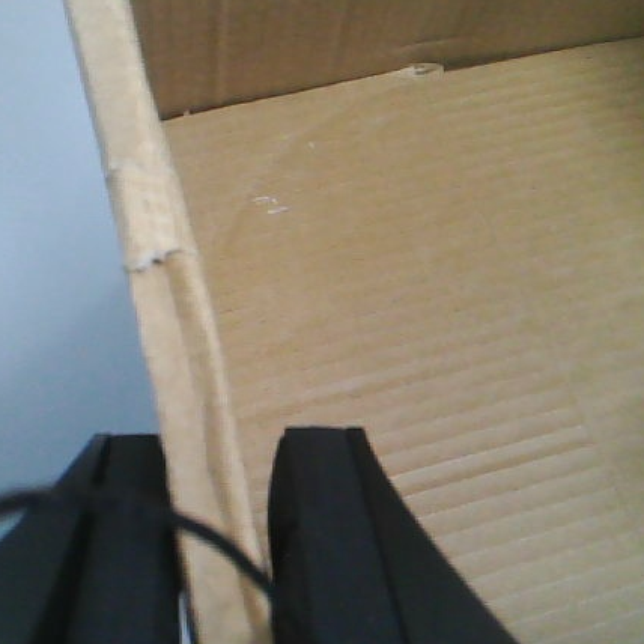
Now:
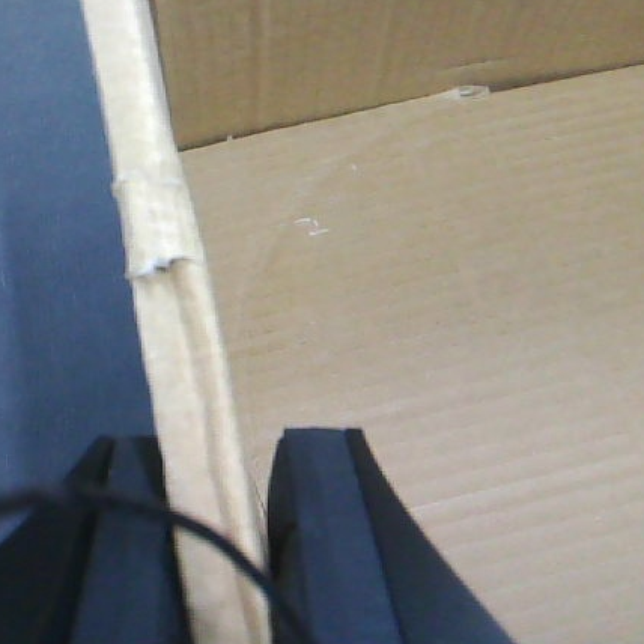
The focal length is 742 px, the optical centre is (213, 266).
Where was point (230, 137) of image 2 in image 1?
[187, 112]
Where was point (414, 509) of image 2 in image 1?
hidden
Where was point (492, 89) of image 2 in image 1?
[446, 67]
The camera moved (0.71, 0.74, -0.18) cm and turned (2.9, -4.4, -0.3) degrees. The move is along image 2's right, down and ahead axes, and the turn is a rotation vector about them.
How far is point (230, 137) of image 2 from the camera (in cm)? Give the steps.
Match in image 1: (187, 112)
Lens distortion: small
With the camera's turn undone = (187, 112) rotated by (-2.9, 4.4, 0.3) degrees = (245, 151)
Parallax in x = 245 - 230 = 15 px
Pixels from centre = 245 - 213 = 32 px
Depth = (focal length * move right - pixels from centre * move ahead) / parallax = (742 * 0.71 - 32 * (-0.18)) / 15 = (526.82 - (-5.76)) / 15 = 532.58 / 15 = 35.5 cm
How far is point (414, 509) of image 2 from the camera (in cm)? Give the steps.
Match in image 1: hidden, so can't triangulate
Depth by eye: about 26.3 cm
